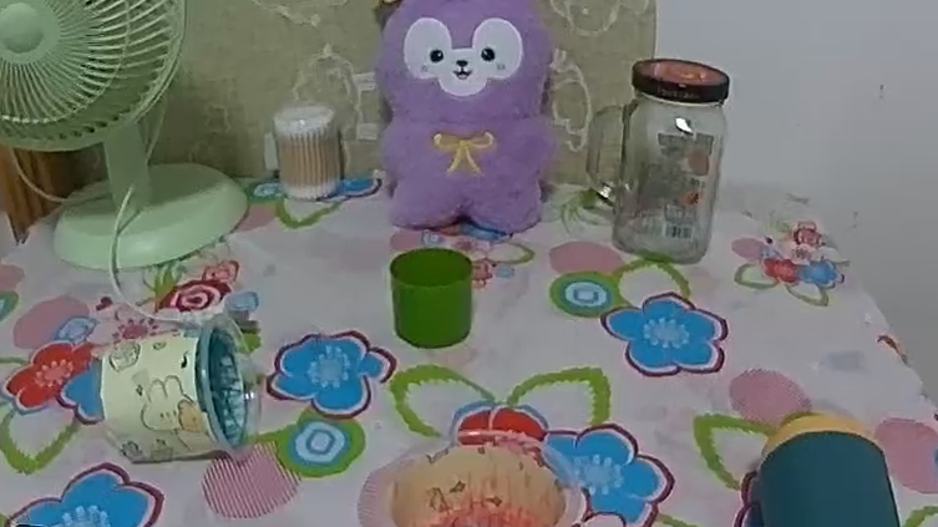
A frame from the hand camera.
In a horizontally mirrored copy of this shot, the pale cartoon-print cup at (180, 398) sits on which side of the teal bottle at (833, 516), right or left?
Right
To slide the green cup at (431, 298) away from the pale cartoon-print cup at (180, 398), which way should I push it, left or right, from the camera's view?
Right
Sweeping the green fan closer to the green cup at (431, 298): fingers go on which side of the green fan, left or right, in the camera view?
Left
Suppose a detector swapped the horizontal pixel positions of the teal bottle at (833, 516) and the green fan, with x growing rightward. Would the x-value it gives the green fan be too small or too large?
Too large
With two side-by-side cameras at this spot, which would have the bigger pixel offset between views: the teal bottle at (833, 516) or the green fan?
The teal bottle
